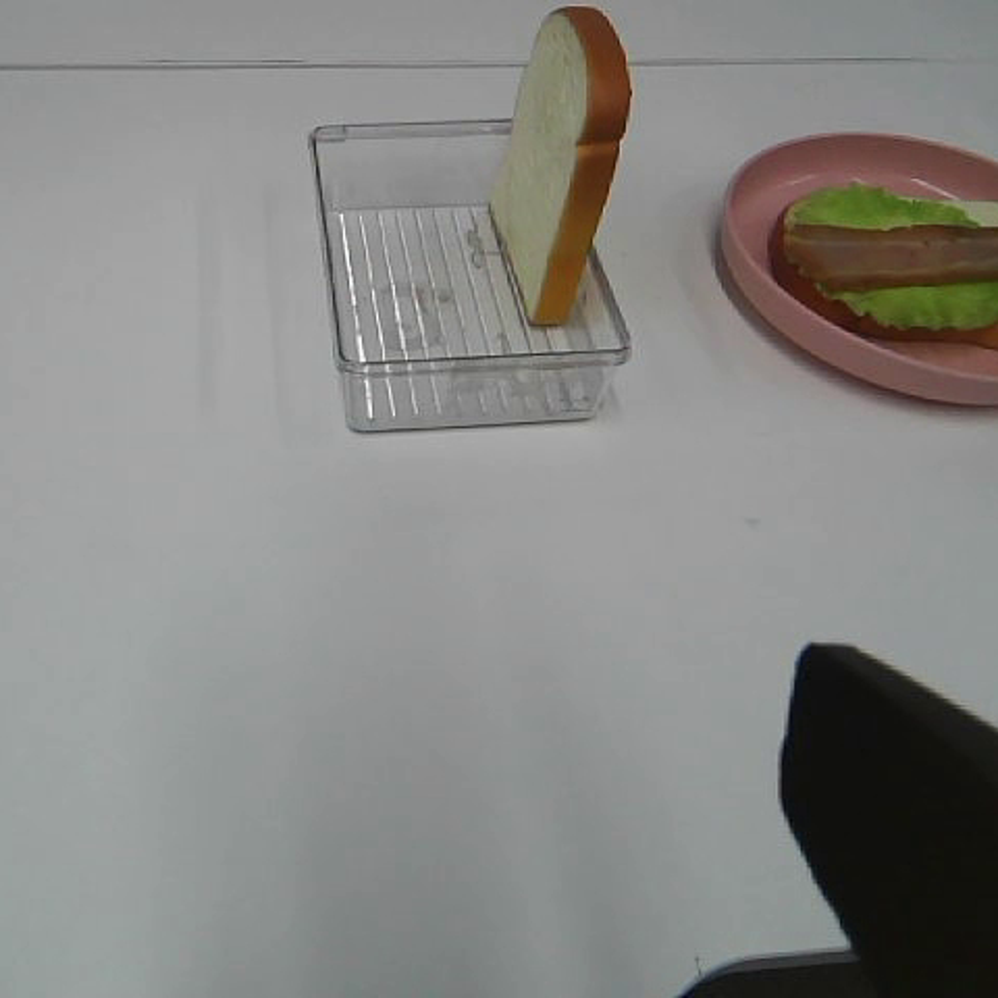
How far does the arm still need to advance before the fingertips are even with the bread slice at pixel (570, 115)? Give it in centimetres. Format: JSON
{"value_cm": 38.5}
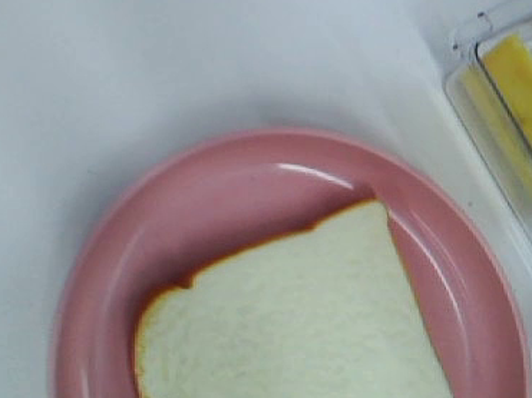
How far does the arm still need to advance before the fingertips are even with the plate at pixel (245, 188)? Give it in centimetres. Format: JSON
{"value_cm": 20.9}
